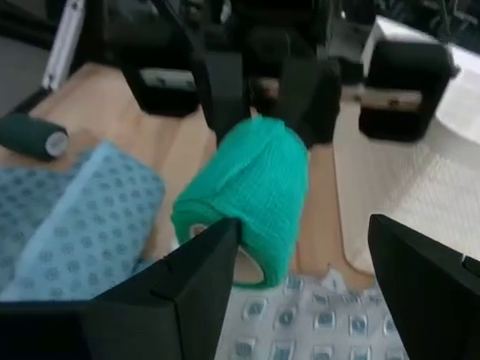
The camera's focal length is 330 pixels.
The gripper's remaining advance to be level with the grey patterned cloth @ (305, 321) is 10.3 centimeters.
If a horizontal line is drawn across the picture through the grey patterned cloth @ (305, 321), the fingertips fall above it.
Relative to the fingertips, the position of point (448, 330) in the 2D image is lower.
